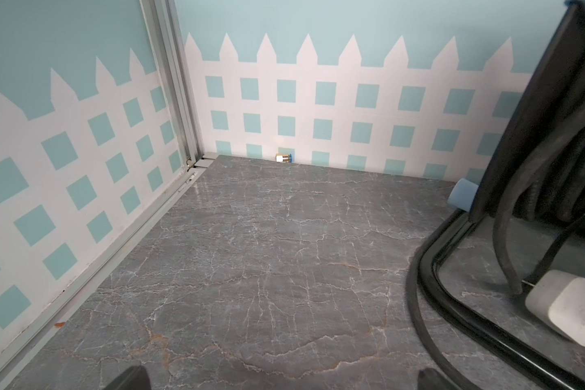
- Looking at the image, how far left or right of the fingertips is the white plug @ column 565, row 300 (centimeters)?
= right 20.5
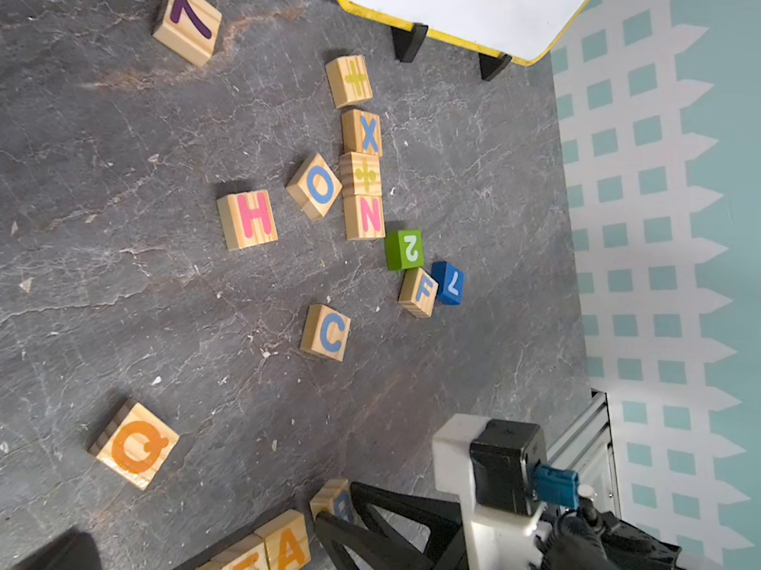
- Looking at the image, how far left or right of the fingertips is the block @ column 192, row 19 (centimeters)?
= left 7.1
